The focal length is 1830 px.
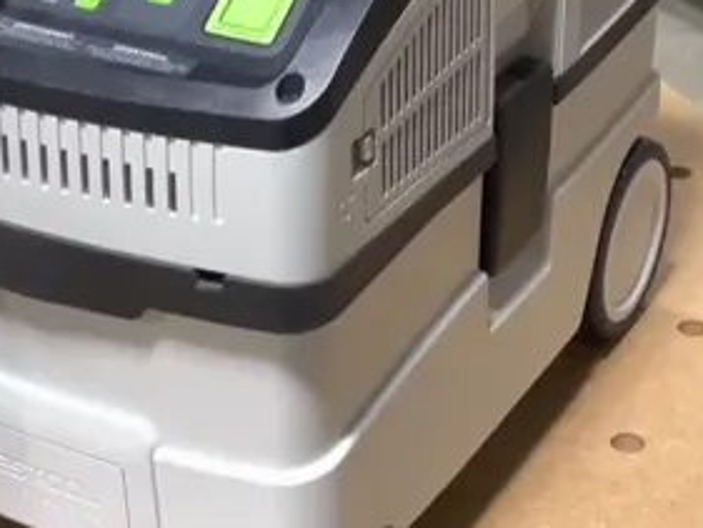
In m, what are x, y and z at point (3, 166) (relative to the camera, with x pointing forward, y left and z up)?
(0.69, 0.13, 0.04)

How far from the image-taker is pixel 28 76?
674 millimetres

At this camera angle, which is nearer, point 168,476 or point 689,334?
point 168,476

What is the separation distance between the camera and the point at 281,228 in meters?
0.66

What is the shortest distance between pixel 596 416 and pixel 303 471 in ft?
0.90

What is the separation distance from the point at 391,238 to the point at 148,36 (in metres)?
0.12

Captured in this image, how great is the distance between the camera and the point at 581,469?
91 cm

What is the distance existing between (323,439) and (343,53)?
0.16 m

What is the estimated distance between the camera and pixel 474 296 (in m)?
0.81

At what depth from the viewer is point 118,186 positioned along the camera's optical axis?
67 cm

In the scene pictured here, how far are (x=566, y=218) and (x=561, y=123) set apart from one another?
0.05 m

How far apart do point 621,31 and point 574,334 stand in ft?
0.51

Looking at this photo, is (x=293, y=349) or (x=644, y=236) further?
(x=644, y=236)

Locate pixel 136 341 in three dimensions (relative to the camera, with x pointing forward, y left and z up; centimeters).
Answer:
(71, 8, -3)

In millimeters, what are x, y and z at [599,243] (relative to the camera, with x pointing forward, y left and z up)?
(942, -125, 10)

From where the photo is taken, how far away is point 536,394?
3.16 feet

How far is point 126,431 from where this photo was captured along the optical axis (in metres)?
0.73

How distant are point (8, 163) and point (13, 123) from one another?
0.02 metres

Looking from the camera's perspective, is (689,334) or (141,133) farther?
(689,334)

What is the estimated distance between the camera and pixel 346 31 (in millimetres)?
652

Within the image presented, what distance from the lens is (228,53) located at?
0.66 meters
